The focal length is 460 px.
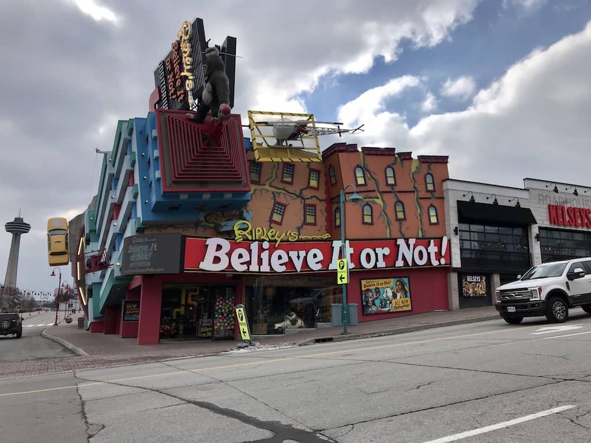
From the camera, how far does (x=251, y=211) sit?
88.9 ft

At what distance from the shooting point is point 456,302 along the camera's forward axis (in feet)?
91.5

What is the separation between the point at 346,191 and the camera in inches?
1106

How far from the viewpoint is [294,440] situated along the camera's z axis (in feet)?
15.6

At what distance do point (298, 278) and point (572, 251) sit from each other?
2175 cm

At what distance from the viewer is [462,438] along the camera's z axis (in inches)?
175

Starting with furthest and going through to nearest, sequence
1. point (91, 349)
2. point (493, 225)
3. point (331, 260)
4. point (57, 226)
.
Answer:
point (57, 226), point (493, 225), point (331, 260), point (91, 349)

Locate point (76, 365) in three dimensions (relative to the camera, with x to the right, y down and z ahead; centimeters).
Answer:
(-733, 484, 1534)

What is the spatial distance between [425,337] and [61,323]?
225 ft

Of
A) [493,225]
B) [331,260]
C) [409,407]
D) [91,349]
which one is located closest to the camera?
[409,407]

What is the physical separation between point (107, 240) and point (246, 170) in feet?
49.5

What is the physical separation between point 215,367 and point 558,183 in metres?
30.7

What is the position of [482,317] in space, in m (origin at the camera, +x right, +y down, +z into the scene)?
(8.44, 4.33, 20.66)

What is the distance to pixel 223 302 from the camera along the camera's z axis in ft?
82.4

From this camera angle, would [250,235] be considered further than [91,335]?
No

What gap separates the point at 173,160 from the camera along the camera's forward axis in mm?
23094

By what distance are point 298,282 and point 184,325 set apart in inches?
281

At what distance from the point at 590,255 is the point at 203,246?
2920 centimetres

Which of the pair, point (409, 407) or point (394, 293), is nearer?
point (409, 407)

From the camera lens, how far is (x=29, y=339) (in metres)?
32.3

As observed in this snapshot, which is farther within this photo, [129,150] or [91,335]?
[91,335]

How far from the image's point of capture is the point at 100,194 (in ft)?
125

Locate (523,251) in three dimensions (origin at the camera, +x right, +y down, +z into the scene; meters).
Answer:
(15.69, 2.05, 31.45)
